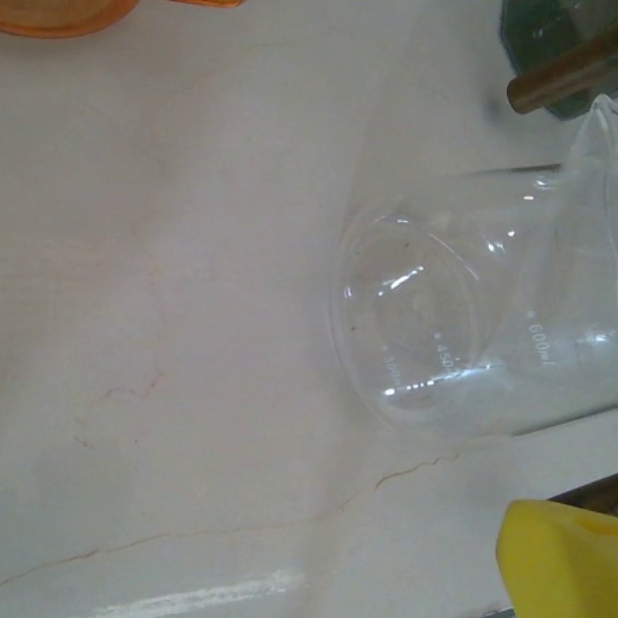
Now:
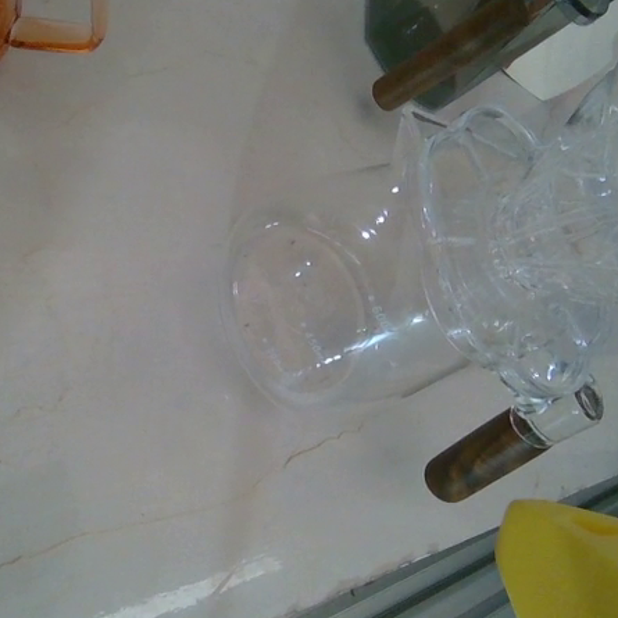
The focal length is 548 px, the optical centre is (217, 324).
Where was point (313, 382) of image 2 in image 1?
[414, 400]
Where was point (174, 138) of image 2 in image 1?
[296, 117]
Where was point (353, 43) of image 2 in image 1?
[487, 38]
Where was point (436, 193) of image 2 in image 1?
out of view
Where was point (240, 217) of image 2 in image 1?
[357, 211]
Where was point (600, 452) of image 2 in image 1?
out of view
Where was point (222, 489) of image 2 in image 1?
[310, 505]
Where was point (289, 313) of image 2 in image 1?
[397, 321]
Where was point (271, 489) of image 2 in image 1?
[360, 511]
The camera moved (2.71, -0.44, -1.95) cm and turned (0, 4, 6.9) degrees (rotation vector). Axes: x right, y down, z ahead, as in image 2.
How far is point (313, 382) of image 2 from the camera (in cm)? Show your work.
Same point in image 1: (414, 400)
Lens distortion: small
Without the rotation = (414, 400) rotated by (0, -4, -6.9) degrees = (379, 377)
Disparity in x = 379 - 313 = 66 px
Pixels from centre = 379 - 217 = 162 px
Depth = (focal length · move right - pixels from centre · move ahead) / disparity = (548 · 2.71 - 162 · (-1.95)) / 66 = (1485.08 - (-315.9)) / 66 = 1800.98 / 66 = 27.3 cm
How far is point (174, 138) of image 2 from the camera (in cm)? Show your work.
Same point in image 1: (296, 117)
Lens distortion: small
Without the rotation = (296, 117) rotated by (0, -4, -6.9) degrees = (232, 113)
Disparity in x = 232 - 174 = 58 px
Pixels from centre = 232 - 217 = 15 px
Depth = (focal length · move right - pixels from centre · move ahead) / disparity = (548 · 2.71 - 15 · (-1.95)) / 58 = (1485.08 - (-29.25)) / 58 = 1514.33 / 58 = 26.1 cm
